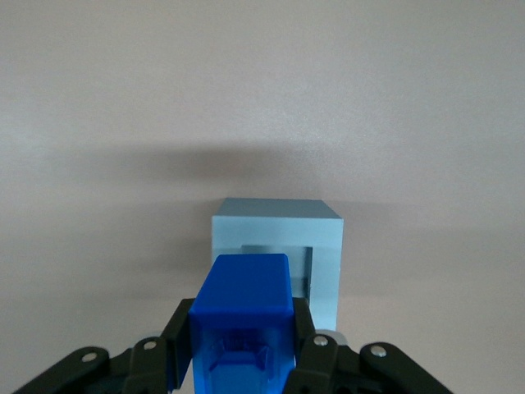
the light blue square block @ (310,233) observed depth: 23 cm.
